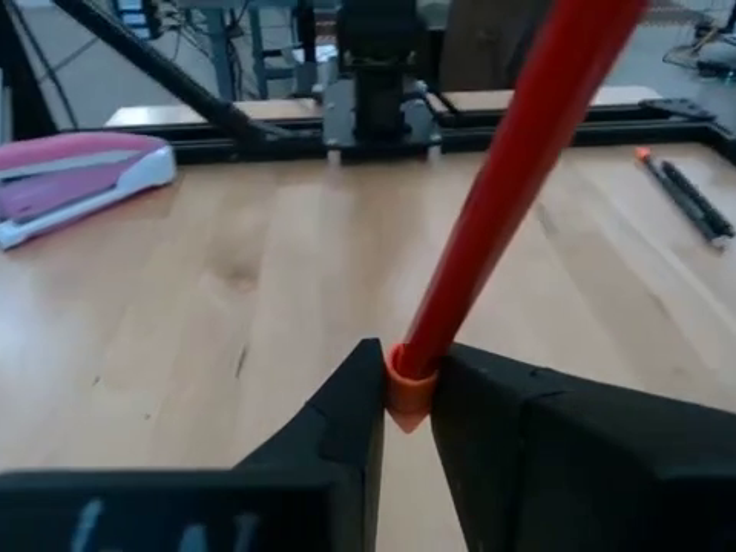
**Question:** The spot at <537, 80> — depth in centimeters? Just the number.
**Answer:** 5.1

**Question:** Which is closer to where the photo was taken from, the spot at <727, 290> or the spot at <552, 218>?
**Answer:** spot at <727, 290>

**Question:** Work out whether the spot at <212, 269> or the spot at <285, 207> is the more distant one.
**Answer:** spot at <285, 207>

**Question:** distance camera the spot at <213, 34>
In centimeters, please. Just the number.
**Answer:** 164.0

